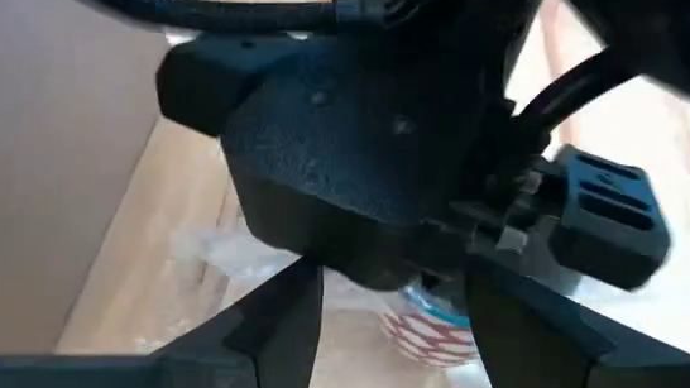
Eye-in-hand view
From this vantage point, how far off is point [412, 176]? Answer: 3.4 in.
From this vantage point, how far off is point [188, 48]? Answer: 4.3 in.
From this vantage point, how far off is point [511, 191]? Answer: 3.5 in.
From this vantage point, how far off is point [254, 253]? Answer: 10.7 in.
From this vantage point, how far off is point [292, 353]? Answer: 2.9 in.
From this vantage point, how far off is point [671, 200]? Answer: 10.9 in.
